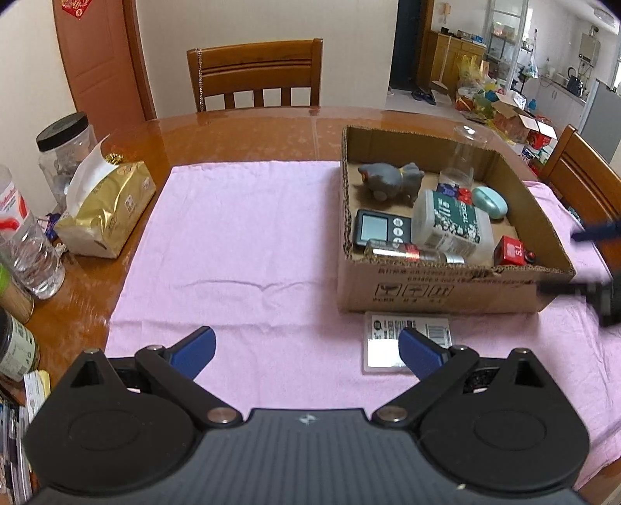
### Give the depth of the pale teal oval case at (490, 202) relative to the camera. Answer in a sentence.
The estimated depth of the pale teal oval case at (490, 202) from the camera is 32.8 cm.

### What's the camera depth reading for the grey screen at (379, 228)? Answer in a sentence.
Measured from the camera, the grey screen at (379, 228) is 30.0 cm away.

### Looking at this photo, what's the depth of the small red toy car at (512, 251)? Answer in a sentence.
Relative to the camera, the small red toy car at (512, 251) sits at a depth of 26.3 cm.

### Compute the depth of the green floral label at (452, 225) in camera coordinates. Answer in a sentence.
The distance from the camera to the green floral label at (452, 225) is 25.3 cm.

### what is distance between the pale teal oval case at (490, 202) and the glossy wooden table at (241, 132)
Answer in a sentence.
Between the pale teal oval case at (490, 202) and the glossy wooden table at (241, 132), the distance is 43.6 cm.

